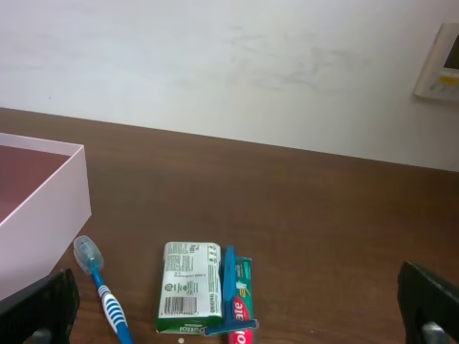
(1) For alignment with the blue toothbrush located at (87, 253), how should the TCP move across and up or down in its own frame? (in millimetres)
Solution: 131 millimetres to the left and 120 millimetres down.
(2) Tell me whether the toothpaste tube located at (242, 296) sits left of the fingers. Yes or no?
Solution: No.
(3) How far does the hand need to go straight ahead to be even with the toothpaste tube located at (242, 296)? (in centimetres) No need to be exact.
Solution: 13 centimetres.
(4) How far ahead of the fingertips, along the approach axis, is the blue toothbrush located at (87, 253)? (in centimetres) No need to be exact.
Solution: 16 centimetres.
